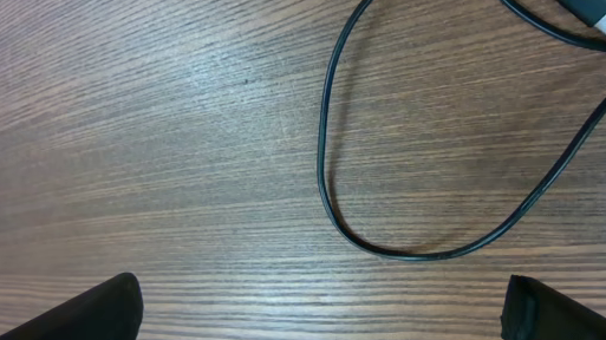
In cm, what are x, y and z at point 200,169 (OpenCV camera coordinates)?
(-6.0, -0.1, 23.1)

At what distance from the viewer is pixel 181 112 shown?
0.23m

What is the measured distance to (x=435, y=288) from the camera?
0.19 metres

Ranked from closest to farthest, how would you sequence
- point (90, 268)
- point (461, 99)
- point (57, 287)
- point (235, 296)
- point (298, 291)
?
point (461, 99), point (298, 291), point (235, 296), point (90, 268), point (57, 287)

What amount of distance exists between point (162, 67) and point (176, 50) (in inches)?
0.60

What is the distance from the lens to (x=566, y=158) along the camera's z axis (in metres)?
0.14

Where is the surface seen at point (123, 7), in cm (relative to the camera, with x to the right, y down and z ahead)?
(-10.2, -9.3, 22.0)

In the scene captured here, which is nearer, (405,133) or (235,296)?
(405,133)

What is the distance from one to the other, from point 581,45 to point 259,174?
0.16m

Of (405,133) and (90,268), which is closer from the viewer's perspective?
(405,133)

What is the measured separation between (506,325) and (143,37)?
22.2cm

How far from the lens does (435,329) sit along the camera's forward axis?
0.20 m

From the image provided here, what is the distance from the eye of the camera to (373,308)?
0.21 metres

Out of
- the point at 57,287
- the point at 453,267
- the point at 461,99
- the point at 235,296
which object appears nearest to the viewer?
the point at 461,99

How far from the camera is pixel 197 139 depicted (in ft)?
0.74

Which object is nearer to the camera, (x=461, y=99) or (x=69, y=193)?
(x=461, y=99)

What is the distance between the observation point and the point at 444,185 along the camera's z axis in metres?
0.17

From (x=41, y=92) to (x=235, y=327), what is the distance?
0.680 ft

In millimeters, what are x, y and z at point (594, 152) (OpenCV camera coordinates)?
(115, -7, 143)

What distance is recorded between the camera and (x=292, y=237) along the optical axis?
0.22 metres

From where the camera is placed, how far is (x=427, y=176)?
6.86 inches

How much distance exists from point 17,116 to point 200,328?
204 mm

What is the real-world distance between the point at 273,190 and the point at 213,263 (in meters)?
0.07
